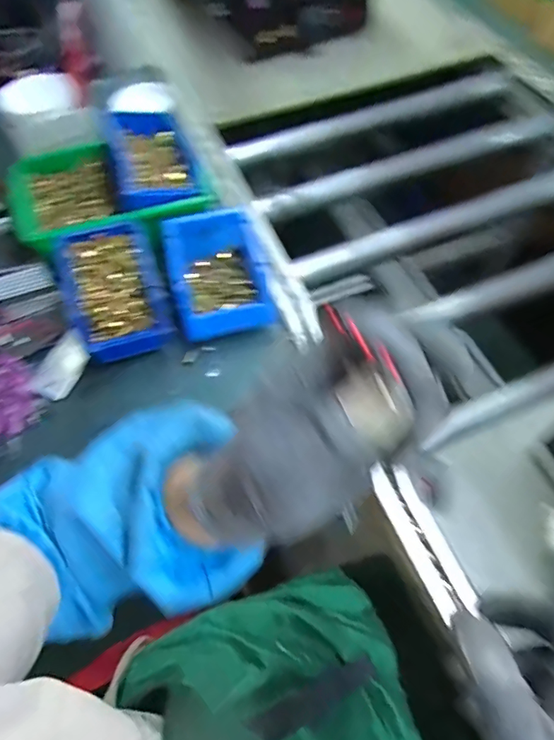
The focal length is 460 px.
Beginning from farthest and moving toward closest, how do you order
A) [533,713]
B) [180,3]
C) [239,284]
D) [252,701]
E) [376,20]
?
[180,3] > [376,20] > [239,284] > [252,701] > [533,713]

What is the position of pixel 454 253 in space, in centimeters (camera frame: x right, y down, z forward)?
(38.1, -24.9, 99.0)

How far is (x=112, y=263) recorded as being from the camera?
563mm

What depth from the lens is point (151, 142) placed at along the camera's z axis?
0.651 meters

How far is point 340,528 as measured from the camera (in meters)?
0.959

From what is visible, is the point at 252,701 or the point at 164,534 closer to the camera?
the point at 164,534

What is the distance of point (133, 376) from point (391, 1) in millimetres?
992

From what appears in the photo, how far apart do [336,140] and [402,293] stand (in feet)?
1.090

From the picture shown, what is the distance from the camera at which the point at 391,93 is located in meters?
0.912

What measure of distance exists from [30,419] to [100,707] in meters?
0.367

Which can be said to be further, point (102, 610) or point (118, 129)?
point (118, 129)

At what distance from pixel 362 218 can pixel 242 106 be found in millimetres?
369

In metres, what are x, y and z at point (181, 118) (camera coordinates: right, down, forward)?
(-0.186, -0.489, 0.899)

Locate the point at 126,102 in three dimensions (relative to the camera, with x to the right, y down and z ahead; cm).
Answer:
(-25.4, -45.0, 77.7)

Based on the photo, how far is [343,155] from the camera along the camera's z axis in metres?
0.936

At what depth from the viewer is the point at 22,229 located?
67.2 cm

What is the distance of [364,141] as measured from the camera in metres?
0.928

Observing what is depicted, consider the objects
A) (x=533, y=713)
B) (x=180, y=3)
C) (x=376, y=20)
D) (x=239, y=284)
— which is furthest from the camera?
(x=180, y=3)

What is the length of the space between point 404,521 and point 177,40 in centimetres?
131.5

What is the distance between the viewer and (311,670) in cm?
46.1

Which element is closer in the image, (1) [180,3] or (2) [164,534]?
(2) [164,534]

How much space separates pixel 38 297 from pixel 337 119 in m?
0.653

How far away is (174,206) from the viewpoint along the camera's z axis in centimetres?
59.8
